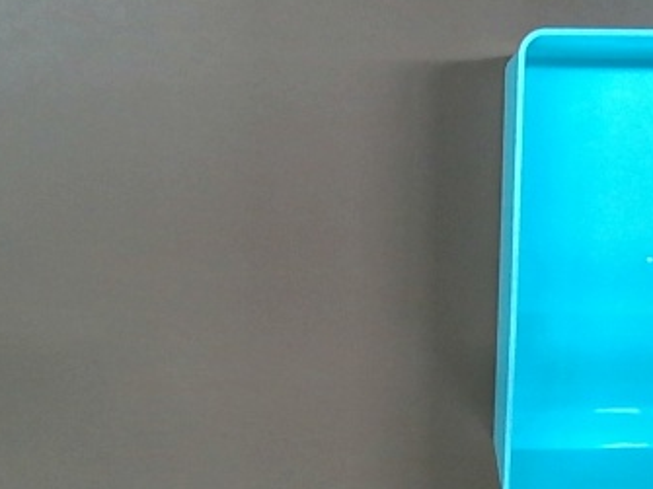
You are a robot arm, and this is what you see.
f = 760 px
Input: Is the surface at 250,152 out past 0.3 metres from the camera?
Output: yes
